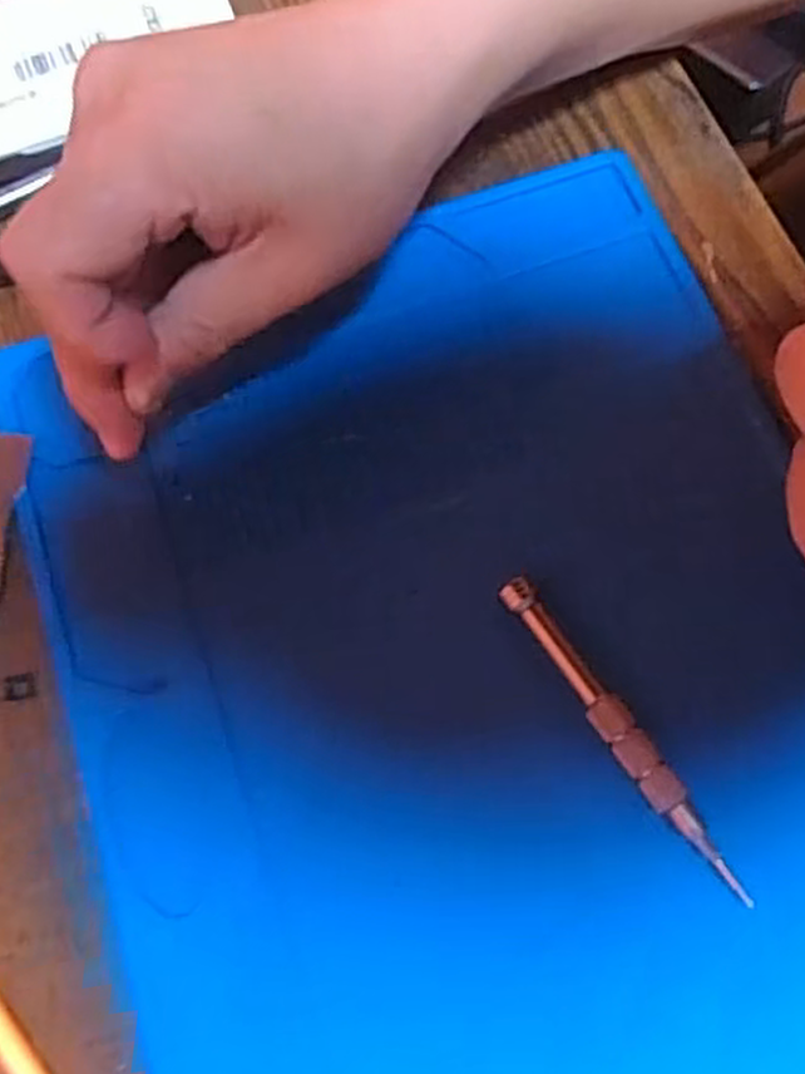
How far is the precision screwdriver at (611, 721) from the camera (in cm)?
26.2
